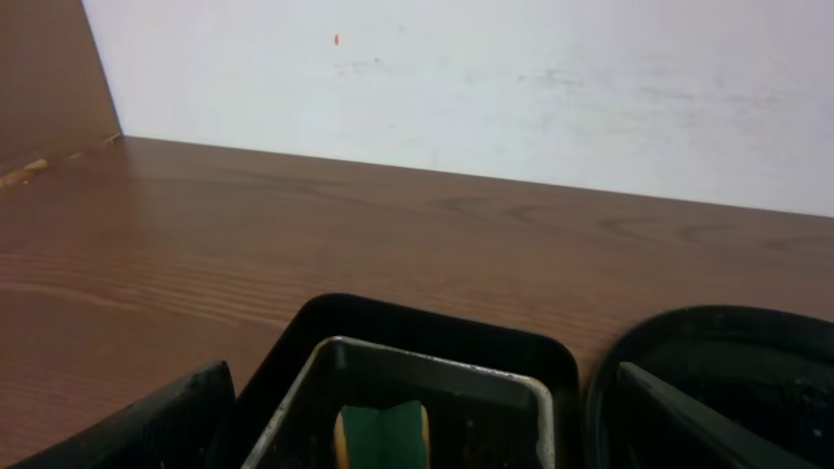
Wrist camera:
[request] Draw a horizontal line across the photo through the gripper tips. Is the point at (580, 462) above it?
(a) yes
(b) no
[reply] (b)
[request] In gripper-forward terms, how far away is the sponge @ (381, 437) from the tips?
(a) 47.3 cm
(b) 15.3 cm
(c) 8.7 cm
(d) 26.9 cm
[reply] (c)
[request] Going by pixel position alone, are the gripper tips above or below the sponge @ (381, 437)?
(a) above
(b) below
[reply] (a)
